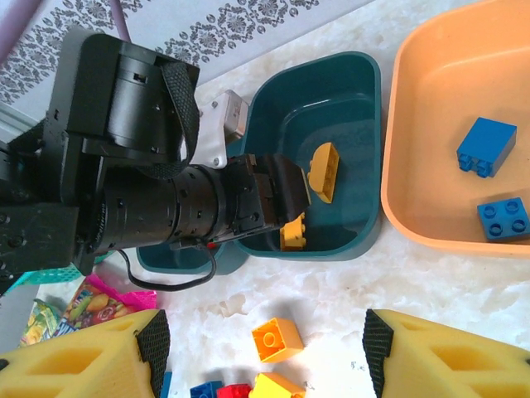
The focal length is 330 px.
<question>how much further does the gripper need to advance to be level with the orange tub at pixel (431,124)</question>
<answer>284 millimetres from the fingertips.</answer>
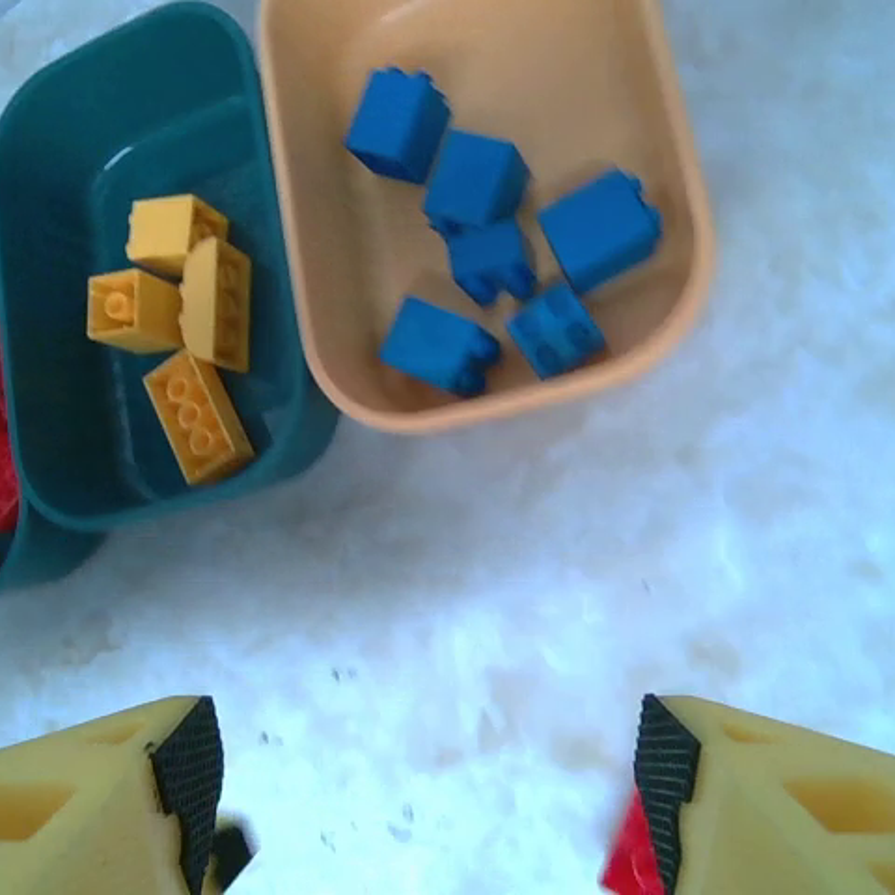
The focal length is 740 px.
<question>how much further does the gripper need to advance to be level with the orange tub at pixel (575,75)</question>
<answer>313 millimetres from the fingertips.</answer>
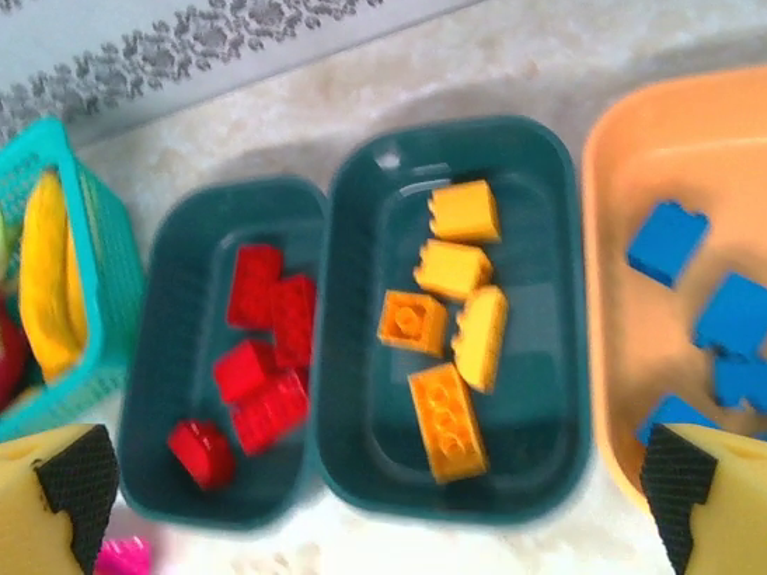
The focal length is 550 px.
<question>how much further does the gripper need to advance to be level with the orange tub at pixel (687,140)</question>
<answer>280 millimetres from the fingertips.</answer>
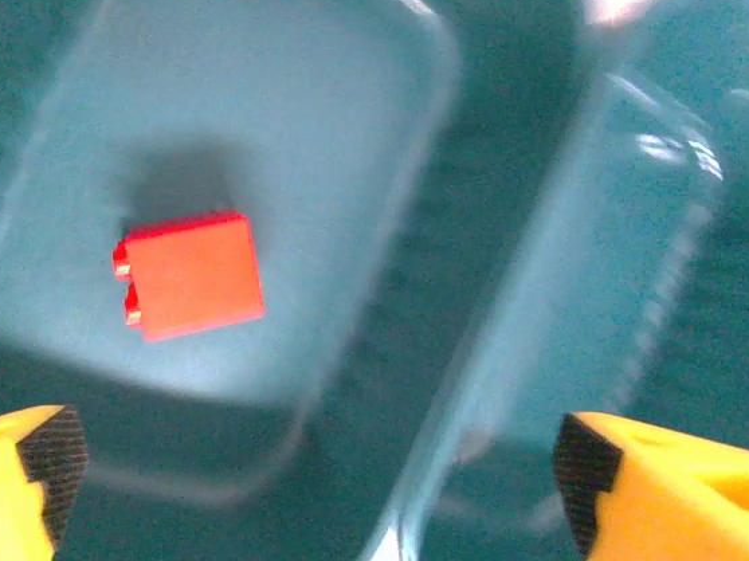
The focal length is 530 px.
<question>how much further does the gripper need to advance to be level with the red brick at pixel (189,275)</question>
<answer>75 millimetres from the fingertips.</answer>
